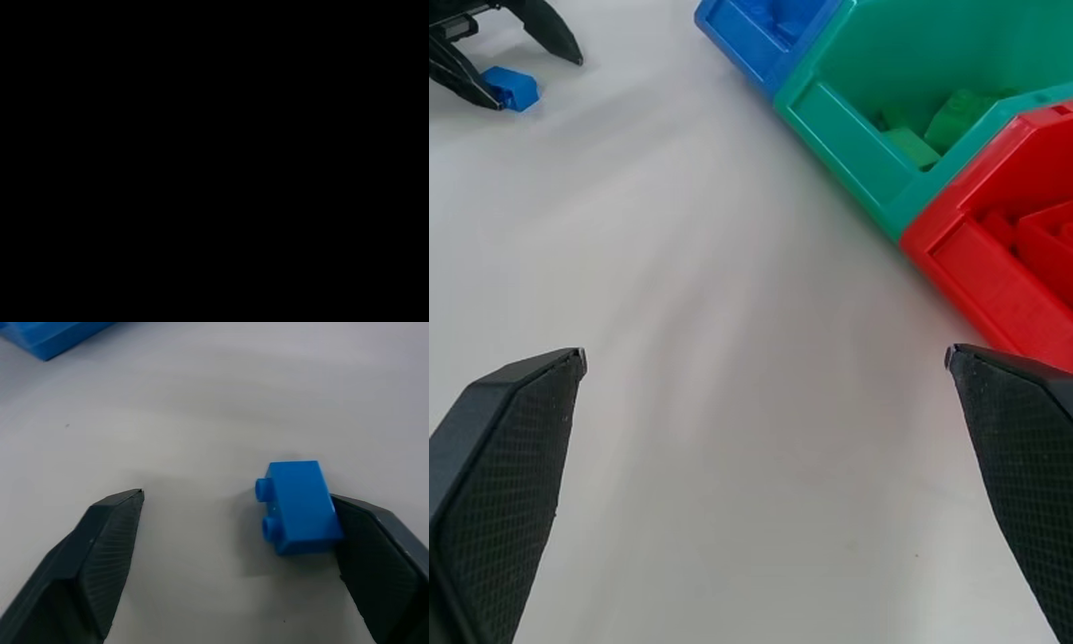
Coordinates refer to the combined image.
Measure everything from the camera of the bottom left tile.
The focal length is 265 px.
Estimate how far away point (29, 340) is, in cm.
15.2
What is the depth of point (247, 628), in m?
0.08
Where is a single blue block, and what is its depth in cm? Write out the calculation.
Pixel: (298, 508)
Endpoints: (289, 461), (306, 552)
Size in the image = √((306 - 289)² + (552 - 461)²) = 93 px
Actual size ≈ 3.3 cm
Distance from the camera = focal length · actual size / size in the image = 265 · 3.3 / 93 = 9.4 cm
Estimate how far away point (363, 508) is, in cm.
7.5
